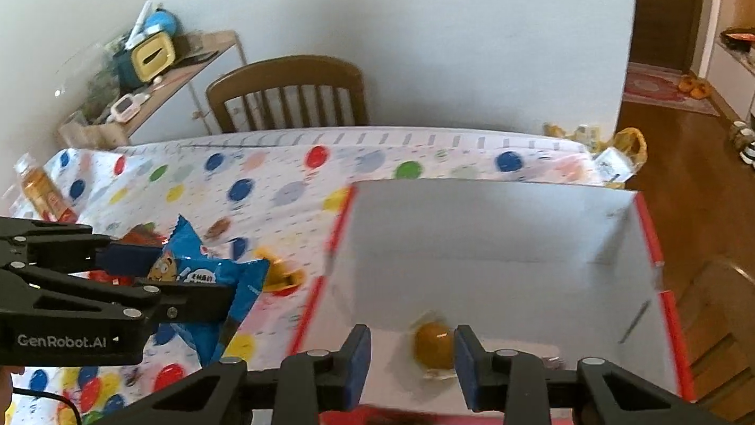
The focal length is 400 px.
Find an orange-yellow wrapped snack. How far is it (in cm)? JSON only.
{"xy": [433, 345], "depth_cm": 32.9}
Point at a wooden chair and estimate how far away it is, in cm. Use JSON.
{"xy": [289, 93], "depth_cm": 93.2}
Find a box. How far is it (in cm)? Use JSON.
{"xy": [496, 226], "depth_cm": 38.1}
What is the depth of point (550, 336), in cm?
34.9
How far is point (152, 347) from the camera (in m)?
0.381
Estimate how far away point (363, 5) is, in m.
1.015
